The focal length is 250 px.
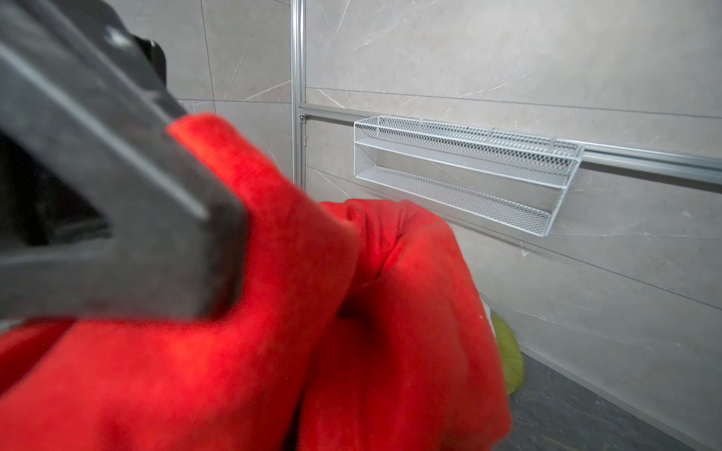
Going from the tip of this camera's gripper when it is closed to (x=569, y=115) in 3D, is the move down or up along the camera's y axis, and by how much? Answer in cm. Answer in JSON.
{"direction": "up", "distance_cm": 23.4}

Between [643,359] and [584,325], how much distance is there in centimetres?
9.2

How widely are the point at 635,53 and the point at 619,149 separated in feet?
0.43

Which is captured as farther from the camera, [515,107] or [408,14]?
[408,14]

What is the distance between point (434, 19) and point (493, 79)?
18.2cm

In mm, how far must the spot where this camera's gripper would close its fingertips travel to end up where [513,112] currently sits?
590

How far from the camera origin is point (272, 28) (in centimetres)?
73.6

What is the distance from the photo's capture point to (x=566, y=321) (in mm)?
540

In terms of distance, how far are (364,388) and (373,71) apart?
74.3cm

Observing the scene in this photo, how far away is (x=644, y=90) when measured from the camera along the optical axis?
0.39m

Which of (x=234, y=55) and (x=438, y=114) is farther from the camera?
(x=234, y=55)

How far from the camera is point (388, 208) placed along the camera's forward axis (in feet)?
0.48

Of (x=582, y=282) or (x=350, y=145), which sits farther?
(x=350, y=145)

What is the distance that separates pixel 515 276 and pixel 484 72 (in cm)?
42.3

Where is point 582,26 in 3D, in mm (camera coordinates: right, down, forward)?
(386, -304, 412)

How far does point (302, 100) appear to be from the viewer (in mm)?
865

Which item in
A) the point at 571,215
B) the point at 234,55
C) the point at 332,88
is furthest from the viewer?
the point at 332,88

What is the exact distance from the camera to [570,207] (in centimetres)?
48.5

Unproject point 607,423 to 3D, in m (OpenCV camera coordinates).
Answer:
(0.475, 0.336, 0.457)

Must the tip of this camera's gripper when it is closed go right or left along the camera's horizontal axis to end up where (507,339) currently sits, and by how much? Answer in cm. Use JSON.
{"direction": "right", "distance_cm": 34.6}

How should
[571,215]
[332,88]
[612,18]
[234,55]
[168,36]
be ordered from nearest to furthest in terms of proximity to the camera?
[612,18] → [571,215] → [168,36] → [234,55] → [332,88]

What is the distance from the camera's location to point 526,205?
514 millimetres

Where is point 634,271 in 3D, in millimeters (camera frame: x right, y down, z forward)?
(517, 77, 451)

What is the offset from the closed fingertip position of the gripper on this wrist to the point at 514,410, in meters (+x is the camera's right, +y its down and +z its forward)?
(0.314, 0.269, 0.370)

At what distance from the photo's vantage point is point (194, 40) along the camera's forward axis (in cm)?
61.0

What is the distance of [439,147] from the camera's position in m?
0.58

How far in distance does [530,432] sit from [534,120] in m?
0.53
